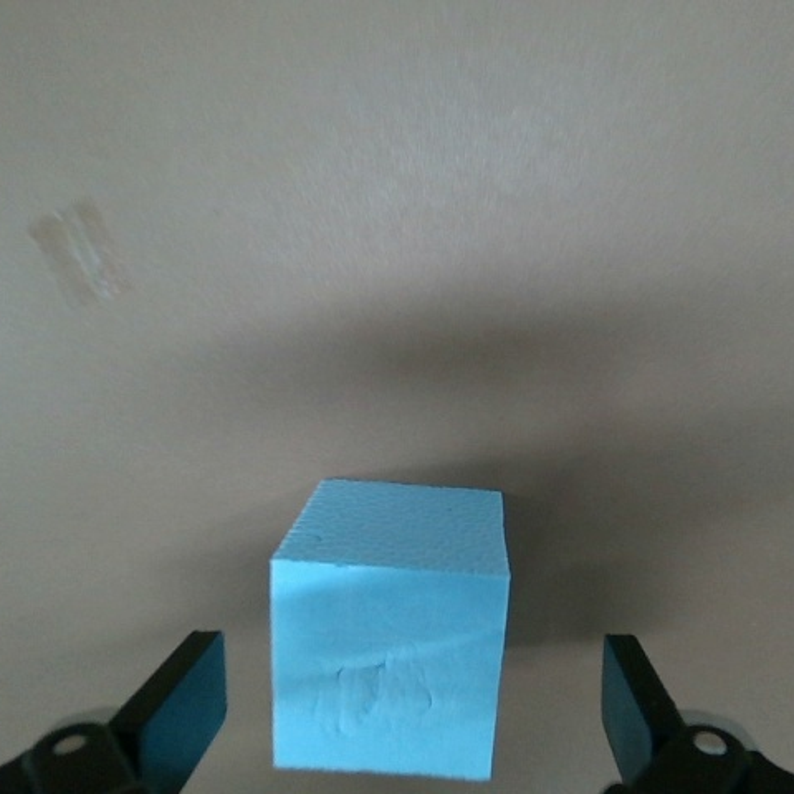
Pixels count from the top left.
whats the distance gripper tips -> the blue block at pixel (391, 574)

3.0 centimetres

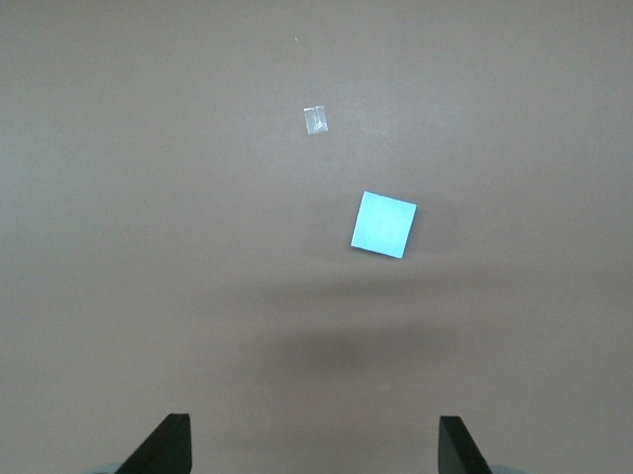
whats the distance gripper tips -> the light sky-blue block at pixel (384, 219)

34.2 centimetres

